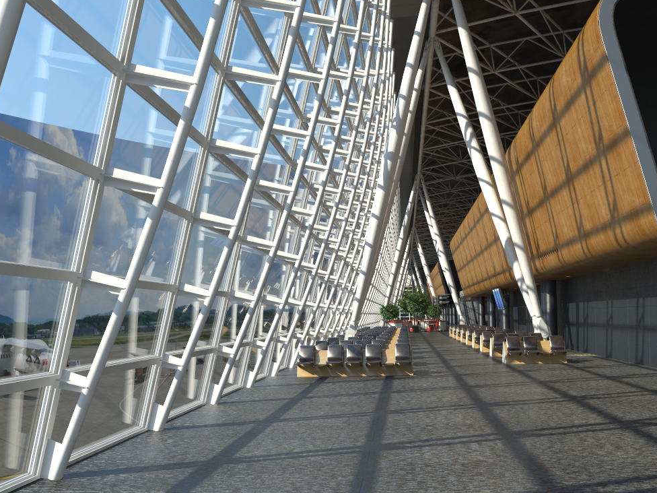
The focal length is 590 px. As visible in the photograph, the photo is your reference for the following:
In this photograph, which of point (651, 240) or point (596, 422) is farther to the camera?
point (651, 240)

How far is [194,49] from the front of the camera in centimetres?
828

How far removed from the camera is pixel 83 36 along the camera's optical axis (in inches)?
225

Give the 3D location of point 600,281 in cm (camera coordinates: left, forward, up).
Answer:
(-971, 2117, -127)

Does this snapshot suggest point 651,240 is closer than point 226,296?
No

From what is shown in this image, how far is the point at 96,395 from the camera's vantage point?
7271 millimetres

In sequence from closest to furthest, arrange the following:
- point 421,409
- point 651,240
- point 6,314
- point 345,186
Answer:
point 6,314 → point 421,409 → point 651,240 → point 345,186

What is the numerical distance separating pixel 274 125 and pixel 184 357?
5200 mm

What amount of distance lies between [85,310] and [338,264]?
21.1 m

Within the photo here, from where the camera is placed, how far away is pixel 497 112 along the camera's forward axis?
48.6 metres

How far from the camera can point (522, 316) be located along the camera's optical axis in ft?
116

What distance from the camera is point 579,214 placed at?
16.8 meters

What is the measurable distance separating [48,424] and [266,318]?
944cm

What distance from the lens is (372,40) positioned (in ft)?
57.3

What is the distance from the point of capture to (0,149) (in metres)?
4.99

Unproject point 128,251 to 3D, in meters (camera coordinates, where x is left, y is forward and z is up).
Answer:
(2.50, 7.44, -0.07)

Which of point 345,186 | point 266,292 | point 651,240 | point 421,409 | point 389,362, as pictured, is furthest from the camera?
point 345,186

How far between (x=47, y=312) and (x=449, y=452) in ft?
15.6

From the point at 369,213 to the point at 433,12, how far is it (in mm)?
12490

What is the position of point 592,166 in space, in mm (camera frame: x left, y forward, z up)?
(-6494, 14958, 1943)

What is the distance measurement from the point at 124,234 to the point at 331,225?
10.1m

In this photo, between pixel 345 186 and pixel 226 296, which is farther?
pixel 345 186

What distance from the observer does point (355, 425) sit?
8823 millimetres
